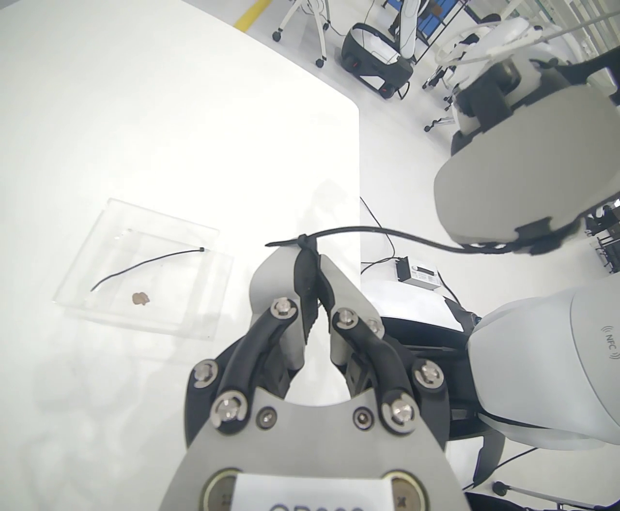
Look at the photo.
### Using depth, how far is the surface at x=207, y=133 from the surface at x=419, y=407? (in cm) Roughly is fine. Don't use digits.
Thirty-seven centimetres

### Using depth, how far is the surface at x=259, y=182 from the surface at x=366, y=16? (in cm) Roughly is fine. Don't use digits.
Four hundred four centimetres

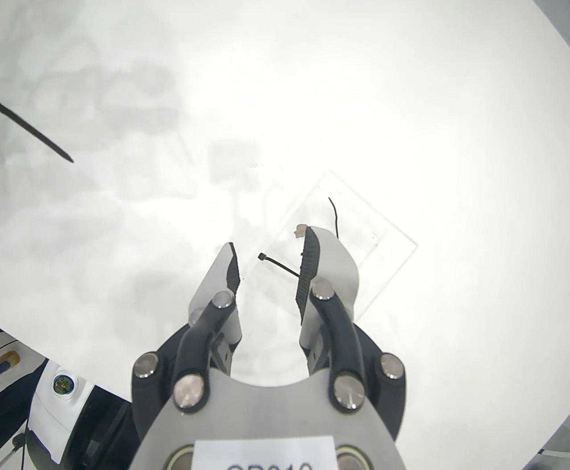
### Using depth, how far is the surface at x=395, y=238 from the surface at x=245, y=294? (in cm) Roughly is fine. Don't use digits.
Fifteen centimetres

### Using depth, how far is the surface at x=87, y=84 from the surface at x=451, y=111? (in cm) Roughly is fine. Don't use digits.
Thirty-three centimetres

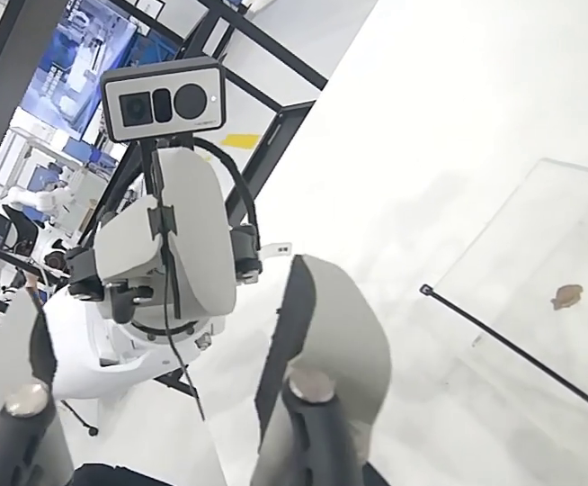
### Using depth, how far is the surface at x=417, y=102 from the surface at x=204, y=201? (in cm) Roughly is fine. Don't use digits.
Thirty-one centimetres

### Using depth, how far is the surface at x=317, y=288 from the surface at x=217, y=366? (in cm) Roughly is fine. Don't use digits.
Thirty-seven centimetres

